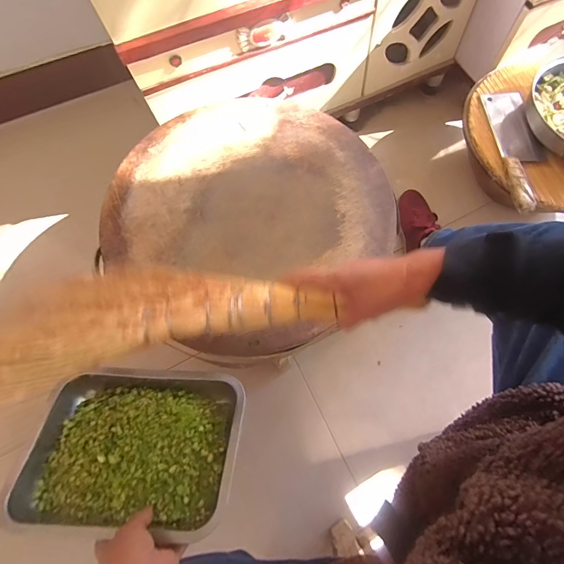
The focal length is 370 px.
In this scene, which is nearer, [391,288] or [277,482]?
[391,288]

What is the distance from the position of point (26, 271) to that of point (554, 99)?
1281 mm

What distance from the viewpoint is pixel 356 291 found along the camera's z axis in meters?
0.364

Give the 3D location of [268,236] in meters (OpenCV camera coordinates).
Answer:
(-0.017, -0.076, 0.611)

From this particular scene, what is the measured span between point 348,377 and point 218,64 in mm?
668

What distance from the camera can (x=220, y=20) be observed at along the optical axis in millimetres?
576

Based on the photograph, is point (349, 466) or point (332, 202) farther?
point (349, 466)

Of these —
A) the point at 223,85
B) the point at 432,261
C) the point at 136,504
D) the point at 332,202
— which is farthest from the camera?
the point at 223,85

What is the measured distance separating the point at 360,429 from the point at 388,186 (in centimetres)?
49.3

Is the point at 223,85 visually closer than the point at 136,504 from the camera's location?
No

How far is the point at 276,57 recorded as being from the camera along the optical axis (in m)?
0.694

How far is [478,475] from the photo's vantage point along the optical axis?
0.776ft

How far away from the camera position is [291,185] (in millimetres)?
644

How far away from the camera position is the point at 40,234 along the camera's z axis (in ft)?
3.272

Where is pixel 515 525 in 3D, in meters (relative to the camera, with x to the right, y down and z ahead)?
(0.122, 0.126, 0.191)

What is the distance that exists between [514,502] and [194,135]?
680 millimetres

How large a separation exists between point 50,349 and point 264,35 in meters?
0.581

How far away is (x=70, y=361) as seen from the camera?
14.35 inches

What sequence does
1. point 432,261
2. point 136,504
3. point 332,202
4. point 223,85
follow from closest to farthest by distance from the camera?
point 432,261
point 136,504
point 332,202
point 223,85

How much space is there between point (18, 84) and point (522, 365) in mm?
1326

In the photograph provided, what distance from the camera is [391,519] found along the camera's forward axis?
37.4 cm

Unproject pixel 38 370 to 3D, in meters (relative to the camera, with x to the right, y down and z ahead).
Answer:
(-0.201, 0.071, 0.354)

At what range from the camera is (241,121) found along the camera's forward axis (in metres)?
0.690
